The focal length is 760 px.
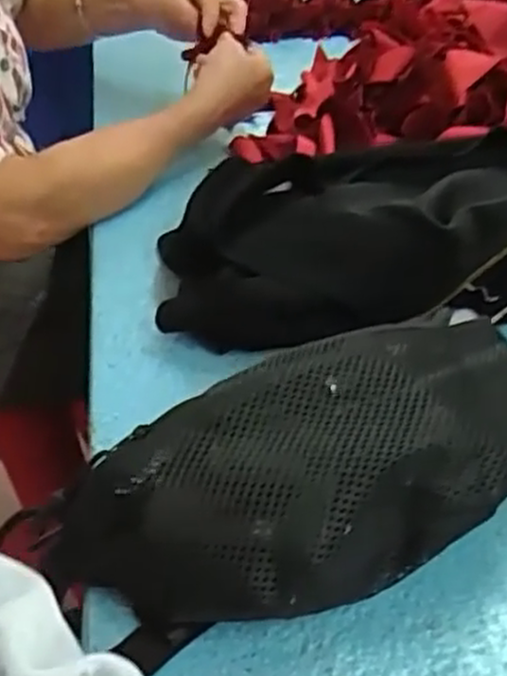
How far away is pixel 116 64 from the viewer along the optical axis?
0.941 m

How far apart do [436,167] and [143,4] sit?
466 millimetres

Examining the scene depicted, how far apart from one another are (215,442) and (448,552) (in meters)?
0.137

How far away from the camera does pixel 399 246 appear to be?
19.74 inches

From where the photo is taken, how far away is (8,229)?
622 mm

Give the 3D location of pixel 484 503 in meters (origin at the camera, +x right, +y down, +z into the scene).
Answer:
(0.103, 0.074, 0.330)

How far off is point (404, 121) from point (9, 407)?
512 mm

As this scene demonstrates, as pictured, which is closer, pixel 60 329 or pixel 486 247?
pixel 486 247

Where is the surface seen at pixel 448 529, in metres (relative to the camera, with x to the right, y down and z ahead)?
(0.087, 0.086, 0.331)

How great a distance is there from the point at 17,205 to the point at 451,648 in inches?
18.19

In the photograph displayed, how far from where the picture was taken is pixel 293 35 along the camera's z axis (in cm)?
107.8

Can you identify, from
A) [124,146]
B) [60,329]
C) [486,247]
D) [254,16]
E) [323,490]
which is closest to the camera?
[323,490]

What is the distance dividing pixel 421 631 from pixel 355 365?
0.130 metres

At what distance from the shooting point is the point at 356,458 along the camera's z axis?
0.325 metres

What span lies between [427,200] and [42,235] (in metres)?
0.313

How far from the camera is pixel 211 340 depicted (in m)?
0.524

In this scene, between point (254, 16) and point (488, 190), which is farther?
point (254, 16)

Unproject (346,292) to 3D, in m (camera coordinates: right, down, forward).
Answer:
(0.062, -0.029, 0.505)

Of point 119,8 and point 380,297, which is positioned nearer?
point 380,297

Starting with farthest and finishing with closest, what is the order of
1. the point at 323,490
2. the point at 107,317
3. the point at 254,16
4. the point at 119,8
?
the point at 254,16 → the point at 119,8 → the point at 107,317 → the point at 323,490

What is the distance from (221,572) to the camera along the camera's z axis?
0.316m

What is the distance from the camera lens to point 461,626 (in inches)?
13.70

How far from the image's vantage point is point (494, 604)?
35.7cm
